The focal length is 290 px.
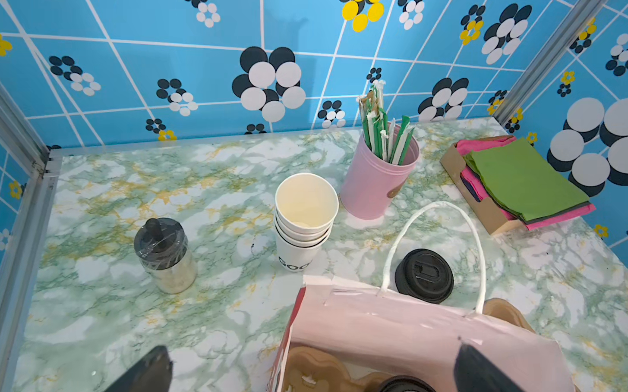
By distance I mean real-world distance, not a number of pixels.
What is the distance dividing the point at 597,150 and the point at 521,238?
0.324 m

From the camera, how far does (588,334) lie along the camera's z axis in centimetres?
53.5

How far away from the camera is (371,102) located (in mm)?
441

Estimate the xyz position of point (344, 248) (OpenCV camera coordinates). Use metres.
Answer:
(0.058, 0.092, 0.549)

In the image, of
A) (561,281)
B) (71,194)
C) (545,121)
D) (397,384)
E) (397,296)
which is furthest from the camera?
(545,121)

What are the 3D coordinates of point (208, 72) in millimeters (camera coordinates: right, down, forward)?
(-206, -226, 561)

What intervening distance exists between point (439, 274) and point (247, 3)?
21.29 inches

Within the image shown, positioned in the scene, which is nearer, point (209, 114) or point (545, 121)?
point (209, 114)

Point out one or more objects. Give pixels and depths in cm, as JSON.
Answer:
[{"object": "shaker jar", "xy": [163, 249], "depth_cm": 37.5}]

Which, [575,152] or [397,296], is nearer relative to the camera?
[397,296]

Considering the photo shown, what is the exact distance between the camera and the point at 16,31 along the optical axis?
426 millimetres

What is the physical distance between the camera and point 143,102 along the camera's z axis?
22.34 inches

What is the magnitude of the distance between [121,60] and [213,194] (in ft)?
0.876

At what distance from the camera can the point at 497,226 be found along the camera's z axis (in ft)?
2.000

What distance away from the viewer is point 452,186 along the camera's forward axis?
692 millimetres

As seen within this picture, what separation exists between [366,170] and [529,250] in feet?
1.349

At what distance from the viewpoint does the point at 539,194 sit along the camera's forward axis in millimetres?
630

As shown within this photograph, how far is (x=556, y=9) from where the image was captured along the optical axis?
69.4cm
